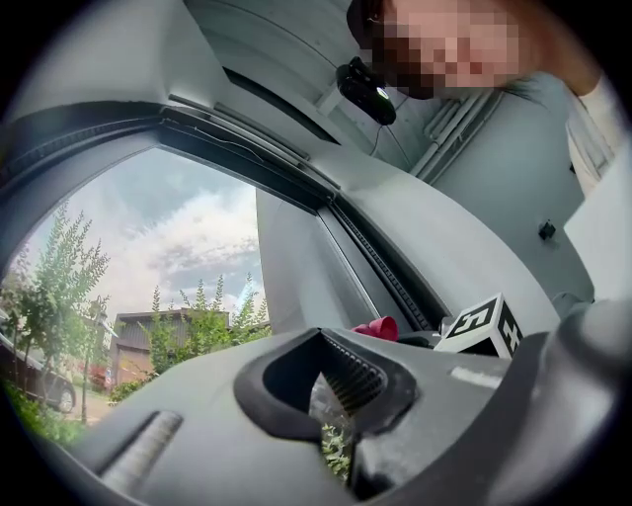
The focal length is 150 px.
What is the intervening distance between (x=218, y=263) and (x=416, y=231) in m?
2.440

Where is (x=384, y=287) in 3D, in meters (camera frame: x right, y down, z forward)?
(0.167, 0.085, 0.352)

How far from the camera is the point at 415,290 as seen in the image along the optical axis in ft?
1.084

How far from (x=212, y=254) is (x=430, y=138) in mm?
3290

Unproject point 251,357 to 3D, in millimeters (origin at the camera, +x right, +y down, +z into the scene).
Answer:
(-34, 53, 64)

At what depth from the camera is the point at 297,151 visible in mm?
998

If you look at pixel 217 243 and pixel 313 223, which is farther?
pixel 217 243

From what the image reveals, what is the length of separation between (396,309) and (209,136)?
2.172 ft

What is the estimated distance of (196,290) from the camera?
180.9cm

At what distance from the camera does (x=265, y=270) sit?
1.209m

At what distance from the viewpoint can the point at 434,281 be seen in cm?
32.5

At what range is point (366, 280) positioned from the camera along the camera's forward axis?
15.51 inches

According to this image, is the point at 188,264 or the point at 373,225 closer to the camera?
the point at 373,225

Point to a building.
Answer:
(144, 342)

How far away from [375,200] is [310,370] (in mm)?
563

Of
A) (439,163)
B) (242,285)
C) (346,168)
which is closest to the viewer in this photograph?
(346,168)

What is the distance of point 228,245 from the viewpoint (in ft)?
6.860

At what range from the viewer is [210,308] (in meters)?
1.904
